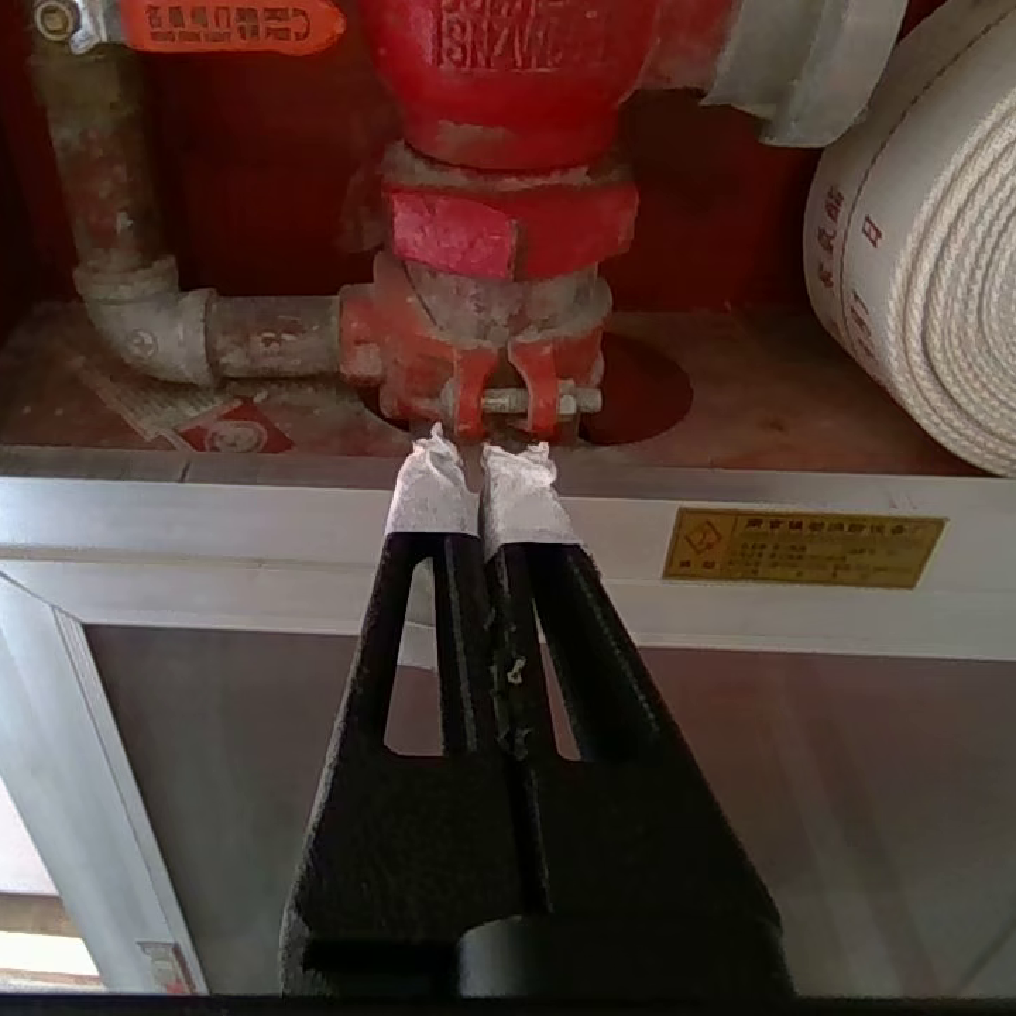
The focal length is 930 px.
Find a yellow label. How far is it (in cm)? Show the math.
Location: (809, 548)
Edges: (670, 542), (930, 554)
Apparent span = √((930 − 670)² + (554 − 542)²) = 260 px
Actual span ≈ 9.2 cm
Distance from the camera = focal length × actual span ÷ apparent span = 930 × 9.2 ÷ 260 = 32.9 cm
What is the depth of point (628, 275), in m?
0.446
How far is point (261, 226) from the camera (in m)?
0.419
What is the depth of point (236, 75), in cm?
38.1
